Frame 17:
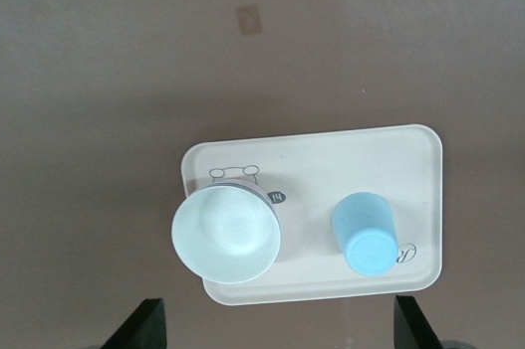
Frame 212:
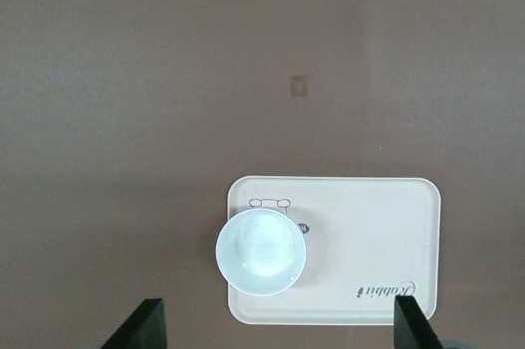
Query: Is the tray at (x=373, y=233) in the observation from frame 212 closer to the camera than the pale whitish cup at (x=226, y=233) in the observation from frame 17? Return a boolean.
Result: false
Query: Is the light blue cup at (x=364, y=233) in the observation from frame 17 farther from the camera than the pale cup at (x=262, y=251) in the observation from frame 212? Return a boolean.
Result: false
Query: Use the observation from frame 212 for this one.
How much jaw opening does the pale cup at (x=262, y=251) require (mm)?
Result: 120
